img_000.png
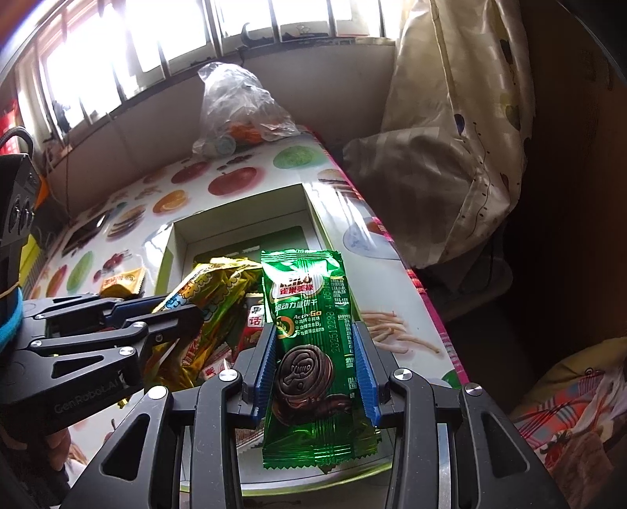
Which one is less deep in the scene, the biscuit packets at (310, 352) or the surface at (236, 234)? The biscuit packets at (310, 352)
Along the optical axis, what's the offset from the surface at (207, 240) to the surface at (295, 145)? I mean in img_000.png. 5.9 inches
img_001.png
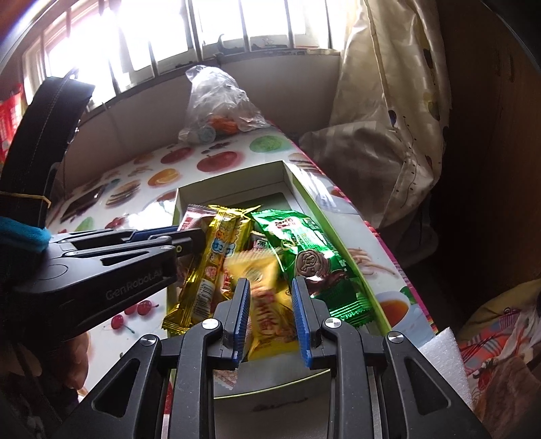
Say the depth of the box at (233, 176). 10.4 inches
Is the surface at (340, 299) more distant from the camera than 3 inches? Yes
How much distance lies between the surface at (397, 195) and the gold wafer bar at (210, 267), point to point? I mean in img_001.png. 19.0 inches
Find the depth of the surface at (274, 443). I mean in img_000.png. 3.4 inches
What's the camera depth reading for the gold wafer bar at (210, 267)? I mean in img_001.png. 6.3 inches
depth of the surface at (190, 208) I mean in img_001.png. 7.0 inches
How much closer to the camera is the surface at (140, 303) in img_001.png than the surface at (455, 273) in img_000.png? 12.2 inches
